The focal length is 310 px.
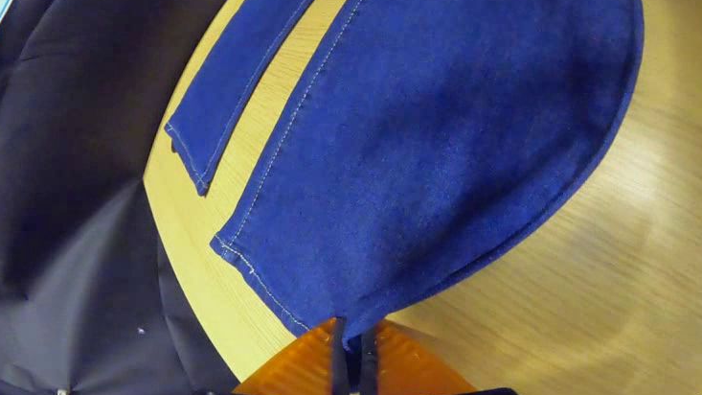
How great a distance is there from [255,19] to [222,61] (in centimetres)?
7.6

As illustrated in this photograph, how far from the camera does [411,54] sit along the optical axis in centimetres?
15.9

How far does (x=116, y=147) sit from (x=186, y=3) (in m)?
0.314

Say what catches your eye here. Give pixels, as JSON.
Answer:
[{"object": "pale wooden table", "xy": [684, 196]}]

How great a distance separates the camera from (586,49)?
9.3cm

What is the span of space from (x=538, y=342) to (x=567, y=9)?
0.601 ft

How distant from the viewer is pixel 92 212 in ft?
1.403

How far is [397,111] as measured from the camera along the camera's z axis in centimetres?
16.3

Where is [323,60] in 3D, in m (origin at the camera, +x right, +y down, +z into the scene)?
(-0.022, -0.117, 0.211)

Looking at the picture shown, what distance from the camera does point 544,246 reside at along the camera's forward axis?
0.112 meters

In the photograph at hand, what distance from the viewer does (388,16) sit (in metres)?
0.172

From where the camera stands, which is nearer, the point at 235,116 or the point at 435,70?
the point at 435,70

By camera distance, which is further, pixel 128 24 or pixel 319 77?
pixel 128 24

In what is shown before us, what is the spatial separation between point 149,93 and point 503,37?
553mm

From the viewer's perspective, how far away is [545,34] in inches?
4.20

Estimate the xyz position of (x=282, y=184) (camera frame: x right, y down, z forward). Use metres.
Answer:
(-0.051, -0.011, 0.224)

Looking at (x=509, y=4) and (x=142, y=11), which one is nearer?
(x=509, y=4)

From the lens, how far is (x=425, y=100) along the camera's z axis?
152 millimetres
